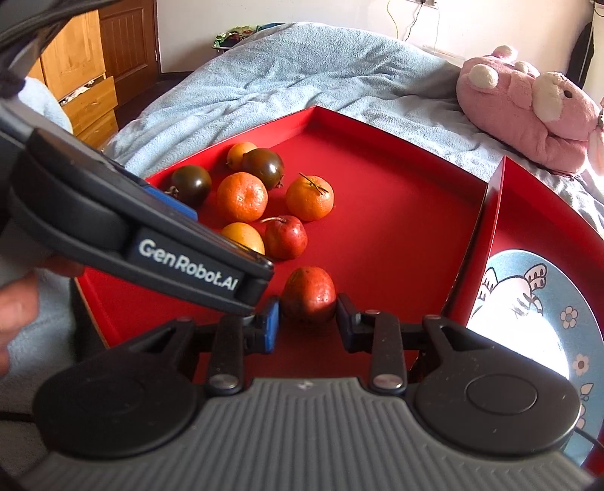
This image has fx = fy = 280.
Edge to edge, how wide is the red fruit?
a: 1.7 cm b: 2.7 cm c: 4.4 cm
b
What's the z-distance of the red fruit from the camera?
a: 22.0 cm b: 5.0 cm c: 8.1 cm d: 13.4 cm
d
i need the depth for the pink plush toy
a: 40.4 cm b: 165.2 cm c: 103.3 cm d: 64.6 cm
a
